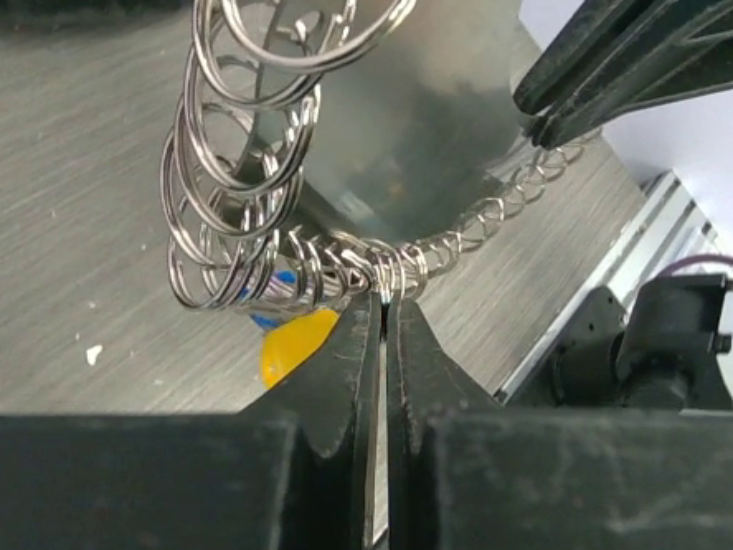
[request] The spot at x=83, y=355 is less than 700 mm from camera, true? Reply YES or NO.
[reply] YES
[request] From the viewpoint of this shot, is the spot at x=608, y=192 under 2000 mm away? Reply YES or NO.
[reply] YES
[request] At what distance from the camera does the spot at x=572, y=73 appear in mm? No need to be exact. Answer in a sentence.
[reply] It's roughly 154 mm from the lens.
